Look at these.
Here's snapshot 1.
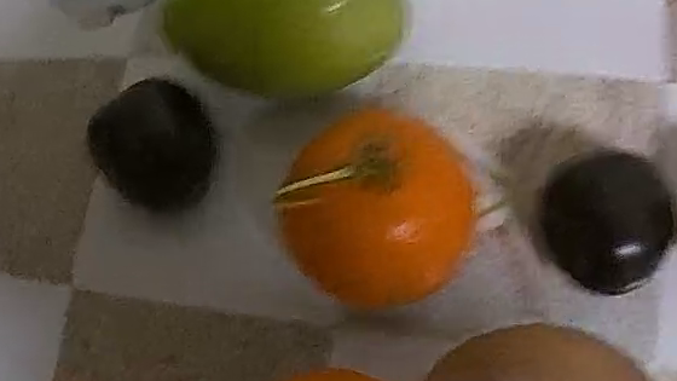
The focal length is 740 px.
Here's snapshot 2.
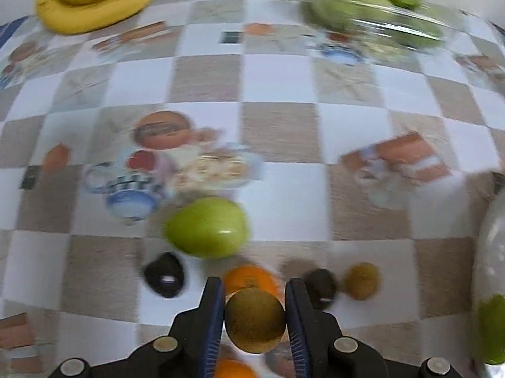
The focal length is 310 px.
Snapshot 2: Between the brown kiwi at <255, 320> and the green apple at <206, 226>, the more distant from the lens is the green apple.
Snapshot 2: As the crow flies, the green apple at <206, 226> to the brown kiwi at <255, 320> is 3.4 in.
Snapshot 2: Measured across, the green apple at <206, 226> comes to 2.1 in.
